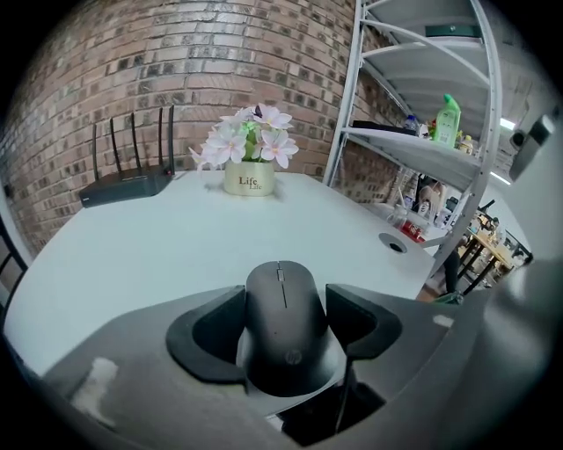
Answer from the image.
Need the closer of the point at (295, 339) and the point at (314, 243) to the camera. point at (295, 339)
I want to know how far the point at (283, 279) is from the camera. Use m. 0.096
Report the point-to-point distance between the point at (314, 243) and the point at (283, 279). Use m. 0.104
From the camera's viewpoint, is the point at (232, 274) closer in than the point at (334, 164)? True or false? true
